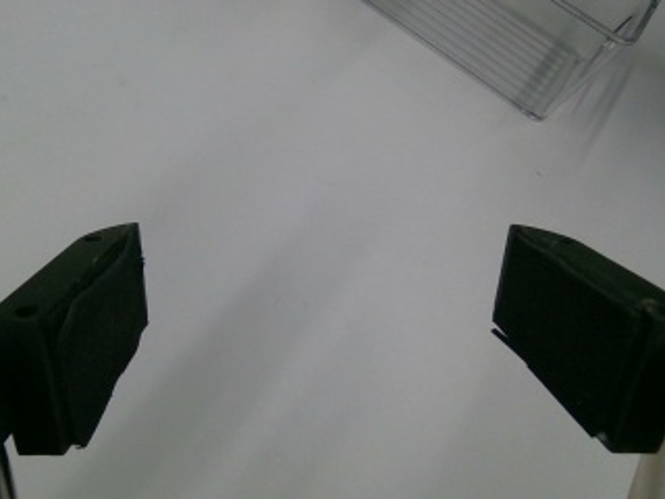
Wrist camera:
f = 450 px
- Need to know the nearer one: point [566, 275] or the tray at [526, 40]. Answer in JSON.
- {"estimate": "point [566, 275]"}
- From where this photo was taken, how far away is point [647, 362]? I need it in centimetres. Answer in JSON.
- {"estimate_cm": 7.3}
- Tell me if point [173, 377] is nearer to the camera than 10 centimeters. Answer in JSON.
- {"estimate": false}
- How far are point [310, 90] and the tray at [526, 40] from each other? I need it in centimetres. Answer in JSON.
- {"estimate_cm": 19.5}
- How far from point [647, 362] is point [566, 275]? I need it in centimetres. Answer in JSON.
- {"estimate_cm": 1.9}
- Nearer to camera: point [547, 352], or point [310, 90]? Answer in JSON.
- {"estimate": "point [547, 352]"}
- Please tell me the depth of point [248, 204] as seen from the camera. I need it in centimetres. Answer in JSON.
- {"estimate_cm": 24.8}
